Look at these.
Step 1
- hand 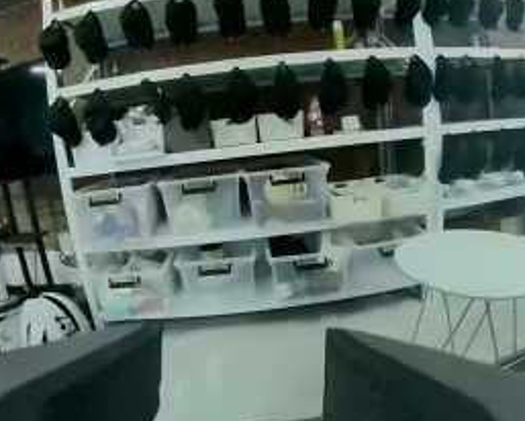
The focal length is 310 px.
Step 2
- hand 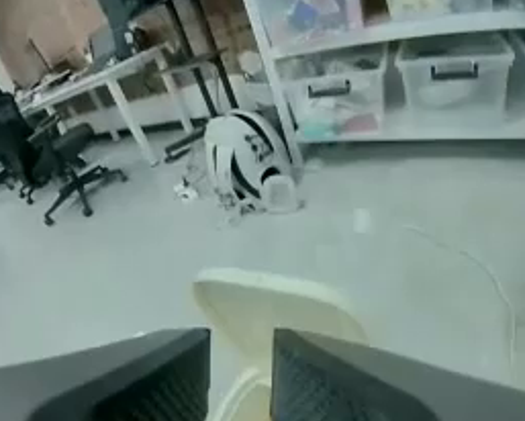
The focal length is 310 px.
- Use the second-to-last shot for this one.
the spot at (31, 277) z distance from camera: 6.8 feet
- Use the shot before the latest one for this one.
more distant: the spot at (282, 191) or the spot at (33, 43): the spot at (33, 43)
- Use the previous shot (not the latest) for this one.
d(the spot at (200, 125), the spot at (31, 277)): 6.3 feet
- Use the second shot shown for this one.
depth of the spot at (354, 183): 4.3 feet
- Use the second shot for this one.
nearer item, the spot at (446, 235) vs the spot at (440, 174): the spot at (446, 235)
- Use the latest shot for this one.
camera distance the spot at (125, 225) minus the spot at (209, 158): 1.1 feet
